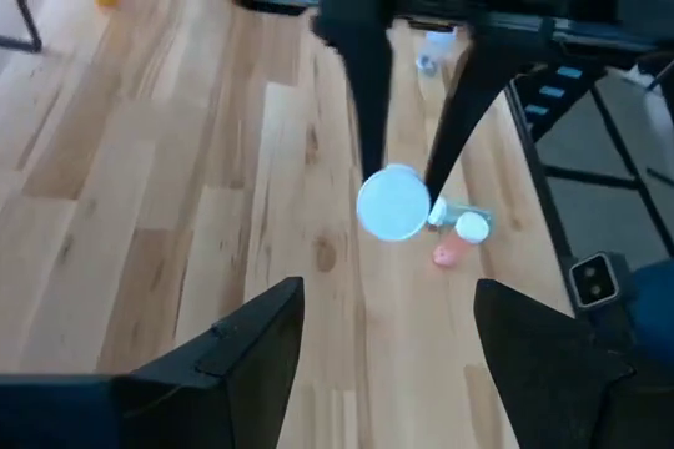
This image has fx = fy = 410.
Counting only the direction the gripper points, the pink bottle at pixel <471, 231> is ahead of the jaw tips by 21.6 centimeters.
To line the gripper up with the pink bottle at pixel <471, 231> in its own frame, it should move 8.0 centimeters to the right and 6.1 centimeters down.
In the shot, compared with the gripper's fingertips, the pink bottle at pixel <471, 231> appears higher.
